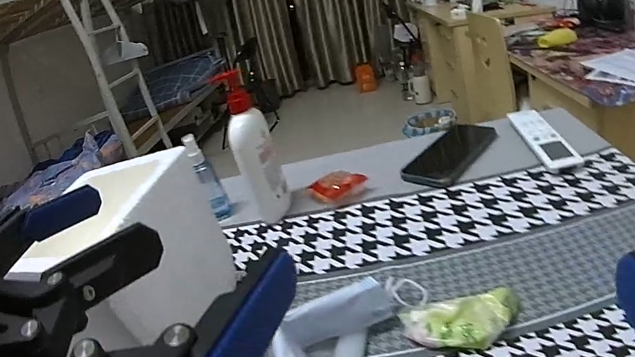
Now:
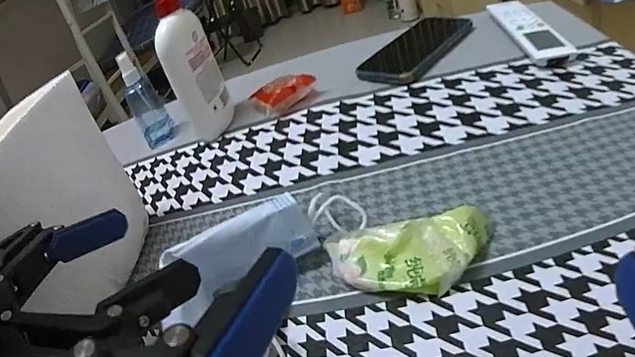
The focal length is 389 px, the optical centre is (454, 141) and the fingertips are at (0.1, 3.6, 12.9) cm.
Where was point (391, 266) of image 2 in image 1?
[449, 329]
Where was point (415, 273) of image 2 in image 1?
[468, 333]
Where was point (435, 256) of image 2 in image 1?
[482, 322]
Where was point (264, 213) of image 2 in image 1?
[355, 291]
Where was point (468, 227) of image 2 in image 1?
[505, 302]
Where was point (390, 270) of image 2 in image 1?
[449, 332]
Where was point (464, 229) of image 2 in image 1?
[502, 304]
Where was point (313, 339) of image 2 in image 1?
out of view
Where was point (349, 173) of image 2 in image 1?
[406, 261]
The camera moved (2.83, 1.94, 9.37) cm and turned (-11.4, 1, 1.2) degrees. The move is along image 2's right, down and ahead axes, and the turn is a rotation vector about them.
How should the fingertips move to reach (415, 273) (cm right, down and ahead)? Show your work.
Match in image 1: (468, 333)
Lens distortion: too large to triangulate
Estimated depth ≈ 19.5 cm
Right of the camera ≈ -2.1 cm
Down from the camera ≈ 6.9 cm
Offset = (right, down, depth) - fingertips = (-2.1, 6.9, 19.5) - (0.1, 3.6, 12.9) = (-2.2, 3.3, 6.6) cm
Between the fingers? no
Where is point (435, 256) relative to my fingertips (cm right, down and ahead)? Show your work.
Match in image 1: (482, 322)
Lens distortion: too large to triangulate
Estimated depth ≈ 19.6 cm
Right of the camera ≈ -1.0 cm
Down from the camera ≈ 6.0 cm
Offset = (right, down, depth) - fingertips = (-1.0, 6.0, 19.6) - (0.1, 3.6, 12.9) = (-1.1, 2.4, 6.7) cm
Between the fingers? no
